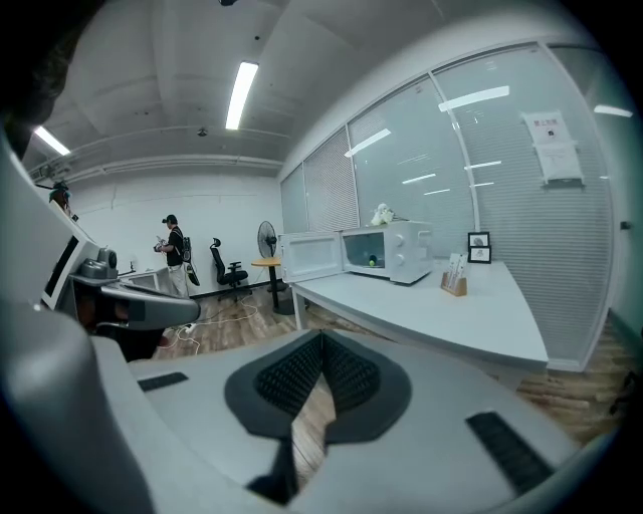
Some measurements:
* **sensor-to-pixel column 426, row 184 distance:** 0.99 metres
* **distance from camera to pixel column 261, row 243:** 2.95 metres
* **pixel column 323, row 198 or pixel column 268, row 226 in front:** pixel column 323, row 198
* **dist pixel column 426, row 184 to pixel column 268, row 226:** 2.65 metres
